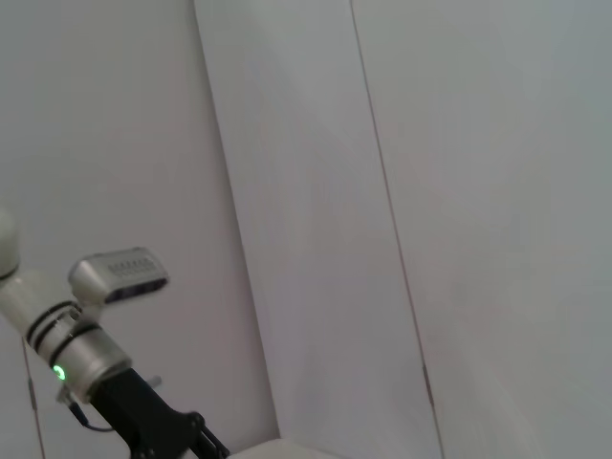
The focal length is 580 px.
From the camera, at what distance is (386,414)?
2.390ft

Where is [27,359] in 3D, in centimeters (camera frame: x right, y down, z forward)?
(-42.7, 19.2, 87.5)

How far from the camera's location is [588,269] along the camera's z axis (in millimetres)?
490

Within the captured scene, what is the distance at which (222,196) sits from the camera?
1012 mm

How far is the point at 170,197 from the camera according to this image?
0.983 m

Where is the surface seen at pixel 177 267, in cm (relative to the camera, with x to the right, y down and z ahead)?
(-22.9, 6.2, 98.4)

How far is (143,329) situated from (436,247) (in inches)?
21.71

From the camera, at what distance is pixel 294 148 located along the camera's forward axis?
81.5 centimetres

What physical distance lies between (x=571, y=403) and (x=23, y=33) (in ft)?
2.943

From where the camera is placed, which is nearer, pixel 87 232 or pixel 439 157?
pixel 439 157

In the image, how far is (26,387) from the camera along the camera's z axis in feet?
2.861

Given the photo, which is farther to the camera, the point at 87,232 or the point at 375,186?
the point at 87,232

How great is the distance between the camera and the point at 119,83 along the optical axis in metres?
0.954

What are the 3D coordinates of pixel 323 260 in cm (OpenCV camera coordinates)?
(1.5, 4.1, 79.3)

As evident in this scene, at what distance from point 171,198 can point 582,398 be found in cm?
70.0

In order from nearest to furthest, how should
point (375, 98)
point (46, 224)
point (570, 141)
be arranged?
point (570, 141), point (375, 98), point (46, 224)

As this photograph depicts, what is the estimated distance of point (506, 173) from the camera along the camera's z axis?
0.540 meters

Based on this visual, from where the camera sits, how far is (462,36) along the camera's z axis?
1.835 feet

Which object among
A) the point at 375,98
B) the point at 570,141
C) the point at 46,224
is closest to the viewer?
the point at 570,141

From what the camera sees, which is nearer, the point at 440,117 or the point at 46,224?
the point at 440,117

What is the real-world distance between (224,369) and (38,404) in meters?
0.287

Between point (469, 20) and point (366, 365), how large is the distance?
1.403 ft

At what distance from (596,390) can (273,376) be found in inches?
21.80
